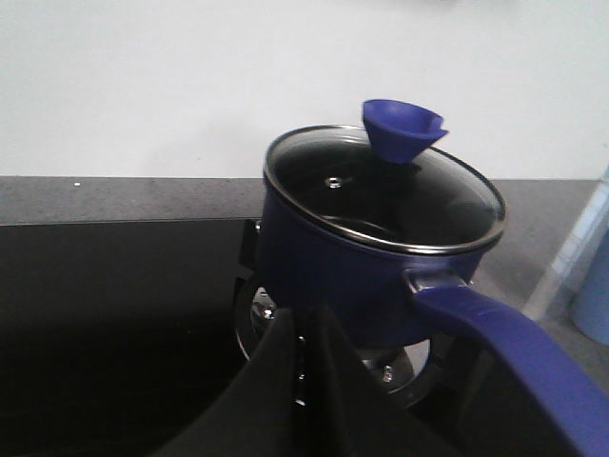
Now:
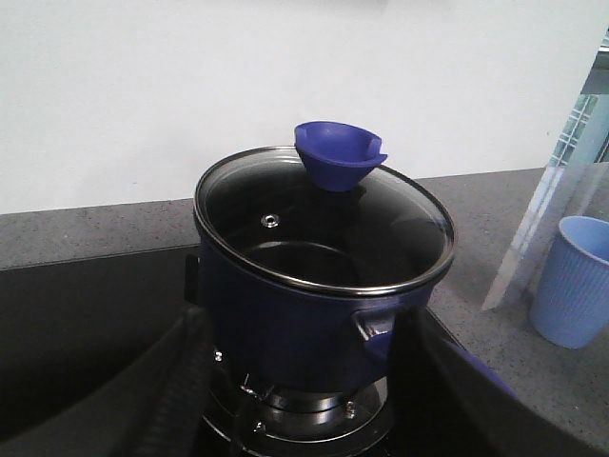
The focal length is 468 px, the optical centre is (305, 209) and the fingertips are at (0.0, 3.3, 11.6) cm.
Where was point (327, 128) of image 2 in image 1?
[392, 105]
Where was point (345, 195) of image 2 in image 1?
[403, 168]
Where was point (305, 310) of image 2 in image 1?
[359, 263]
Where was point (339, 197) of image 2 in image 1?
[397, 169]
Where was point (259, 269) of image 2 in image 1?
[320, 221]
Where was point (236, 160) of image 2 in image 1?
[303, 133]
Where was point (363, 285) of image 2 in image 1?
[415, 243]
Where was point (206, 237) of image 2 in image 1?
[274, 193]
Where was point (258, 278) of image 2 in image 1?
[319, 229]
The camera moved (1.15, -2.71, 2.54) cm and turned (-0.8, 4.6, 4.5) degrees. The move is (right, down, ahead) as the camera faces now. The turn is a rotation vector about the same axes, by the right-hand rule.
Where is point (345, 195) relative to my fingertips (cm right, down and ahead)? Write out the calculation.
Match in image 1: (403, 168)
Lens distortion: small
With the camera's turn undone = (403, 168) rotated by (0.8, -4.6, -4.5) degrees = (361, 156)
Disparity in y = 156 - 195 = -39 px
Pixels from centre = 156 - 209 = -53 px
Depth = (focal length × move down - pixels from centre × move ahead) / disparity = (468 × (-2.71) - (-53) × 2.54) / (-39) = (-1268.28 - (-134.62)) / (-39) = -1133.66 / (-39) = 29.1 cm
Right of the camera = (x - centre x) × depth / focal length = (345 - 305) × 29.1 / 468 = 2.5 cm
Down from the camera = (y - centre y) × depth / focal length = (195 - 209) × 29.1 / 468 = -0.9 cm
From the fingertips = (right, down, depth) - fingertips = (2.5, -0.9, 29.1) - (0.0, 3.3, 11.6) = (2.5, -4.2, 17.5) cm
Would closing now pinch that exact spot? no
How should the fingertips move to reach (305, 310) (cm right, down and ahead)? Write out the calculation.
Match in image 1: (359, 263)
Lens distortion: small
With the camera's turn undone = (359, 263) rotated by (0.8, -4.6, -4.5) degrees = (325, 253)
Disparity in y = 253 - 310 = -57 px
Pixels from centre = 253 - 209 = 44 px
Depth = (focal length × move down - pixels from centre × move ahead) / disparity = (468 × (-2.71) - 44 × 2.54) / (-57) = (-1268.28 - 111.76) / (-57) = -1380.04 / (-57) = 24.2 cm
Right of the camera = (x - centre x) × depth / focal length = (305 - 305) × 24.2 / 468 = 0.0 cm
Down from the camera = (y - centre y) × depth / focal length = (310 - 209) × 24.2 / 468 = 5.2 cm
From the fingertips = (right, down, depth) - fingertips = (0.0, 5.2, 24.2) - (0.0, 3.3, 11.6) = (0.0, 1.9, 12.6) cm
Would closing now pinch that exact spot? no
